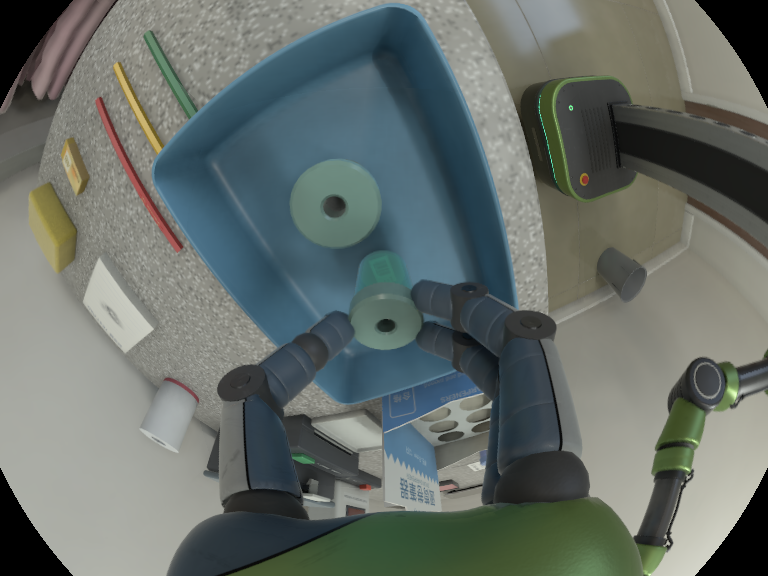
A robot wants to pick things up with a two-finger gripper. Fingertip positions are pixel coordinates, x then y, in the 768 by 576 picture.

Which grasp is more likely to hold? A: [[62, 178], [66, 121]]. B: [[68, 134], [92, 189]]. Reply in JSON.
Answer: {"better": "B", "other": "misses"}

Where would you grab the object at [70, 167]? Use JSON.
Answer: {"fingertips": [[73, 194], [83, 134]]}

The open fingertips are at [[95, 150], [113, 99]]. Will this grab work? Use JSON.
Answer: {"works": false, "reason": "off_balance"}

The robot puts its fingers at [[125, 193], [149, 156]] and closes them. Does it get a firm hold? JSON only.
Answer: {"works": true}

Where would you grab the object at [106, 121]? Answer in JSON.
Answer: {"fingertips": [[125, 177], [138, 156]]}

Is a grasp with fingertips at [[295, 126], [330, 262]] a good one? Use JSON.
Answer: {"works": true}

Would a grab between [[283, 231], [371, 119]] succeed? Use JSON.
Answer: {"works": true}

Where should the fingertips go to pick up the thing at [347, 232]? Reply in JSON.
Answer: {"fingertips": [[288, 170], [393, 216]]}

